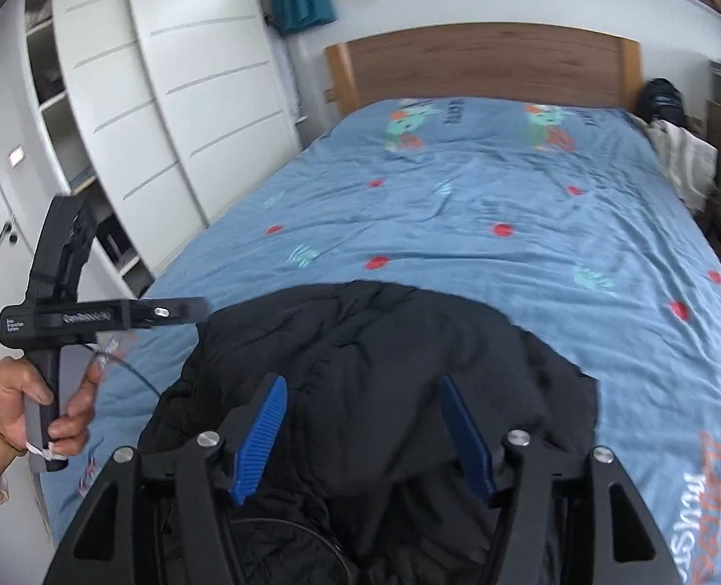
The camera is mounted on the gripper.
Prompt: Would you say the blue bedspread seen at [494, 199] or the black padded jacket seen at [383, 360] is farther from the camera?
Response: the blue bedspread

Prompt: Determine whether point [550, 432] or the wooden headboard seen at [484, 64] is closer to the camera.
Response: point [550, 432]

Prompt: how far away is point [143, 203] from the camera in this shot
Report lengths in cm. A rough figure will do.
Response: about 91 centimeters

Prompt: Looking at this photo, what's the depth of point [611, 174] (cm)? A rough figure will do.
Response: about 62 centimeters

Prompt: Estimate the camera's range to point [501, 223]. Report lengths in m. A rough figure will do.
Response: about 0.56 meters

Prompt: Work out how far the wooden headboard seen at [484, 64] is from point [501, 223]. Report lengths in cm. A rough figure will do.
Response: about 101 centimeters

